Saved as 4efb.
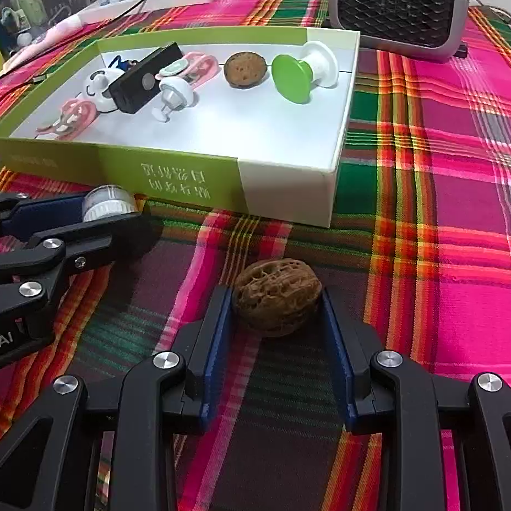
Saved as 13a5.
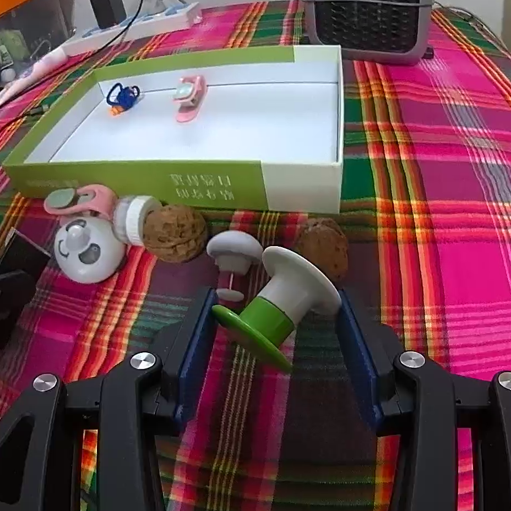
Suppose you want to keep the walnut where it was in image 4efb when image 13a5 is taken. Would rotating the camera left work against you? no
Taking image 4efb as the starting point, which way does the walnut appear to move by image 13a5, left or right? left
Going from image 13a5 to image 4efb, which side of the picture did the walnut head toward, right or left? right
